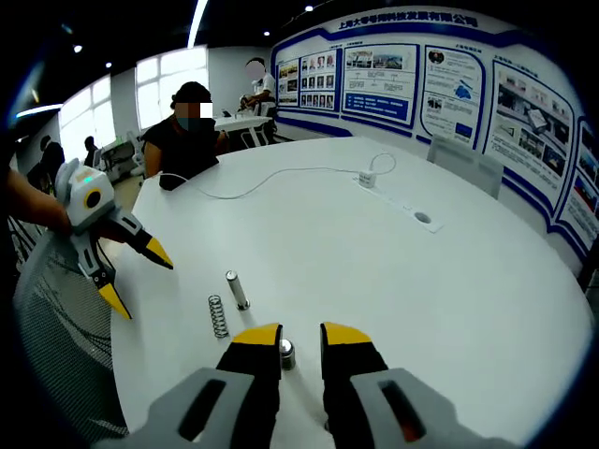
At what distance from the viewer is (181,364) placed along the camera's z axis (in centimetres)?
14.5

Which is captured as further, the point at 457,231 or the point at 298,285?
the point at 457,231

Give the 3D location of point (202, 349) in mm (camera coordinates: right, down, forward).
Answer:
(-108, 127, 165)

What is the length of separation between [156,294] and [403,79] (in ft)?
8.347

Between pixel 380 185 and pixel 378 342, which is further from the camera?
pixel 380 185

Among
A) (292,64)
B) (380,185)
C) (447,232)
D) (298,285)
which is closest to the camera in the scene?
(298,285)

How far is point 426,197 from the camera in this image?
45.5 centimetres

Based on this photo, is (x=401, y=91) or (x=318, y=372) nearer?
(x=318, y=372)

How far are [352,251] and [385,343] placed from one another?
5.89 inches

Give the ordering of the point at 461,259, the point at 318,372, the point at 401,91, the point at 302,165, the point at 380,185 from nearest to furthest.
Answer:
1. the point at 318,372
2. the point at 461,259
3. the point at 380,185
4. the point at 302,165
5. the point at 401,91

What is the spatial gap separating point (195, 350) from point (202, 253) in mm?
159

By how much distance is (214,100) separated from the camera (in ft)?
10.929

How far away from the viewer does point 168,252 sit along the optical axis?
278 millimetres

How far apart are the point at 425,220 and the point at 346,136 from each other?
271.7cm

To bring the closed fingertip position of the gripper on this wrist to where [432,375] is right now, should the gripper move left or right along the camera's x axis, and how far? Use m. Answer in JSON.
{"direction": "right", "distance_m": 0.137}

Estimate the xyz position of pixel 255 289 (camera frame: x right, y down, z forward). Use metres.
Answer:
(-0.060, 0.072, 0.235)

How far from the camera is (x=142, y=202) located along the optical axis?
16.65 inches

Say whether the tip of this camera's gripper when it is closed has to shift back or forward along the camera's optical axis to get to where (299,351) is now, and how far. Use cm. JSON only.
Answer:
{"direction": "forward", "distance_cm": 4.9}

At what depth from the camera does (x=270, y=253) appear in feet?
0.939

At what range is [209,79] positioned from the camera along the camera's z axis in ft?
9.726

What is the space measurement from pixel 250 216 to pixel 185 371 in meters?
0.284

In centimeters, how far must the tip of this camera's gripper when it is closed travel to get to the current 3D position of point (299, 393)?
9.0

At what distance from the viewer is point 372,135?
2.248m

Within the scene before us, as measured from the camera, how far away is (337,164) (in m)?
0.606

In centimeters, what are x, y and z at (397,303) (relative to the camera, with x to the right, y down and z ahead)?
(11.9, 9.1, 21.8)

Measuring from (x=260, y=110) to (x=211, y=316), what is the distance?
2.746m

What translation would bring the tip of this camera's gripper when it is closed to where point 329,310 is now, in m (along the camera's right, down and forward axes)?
(0.027, 0.029, 0.089)
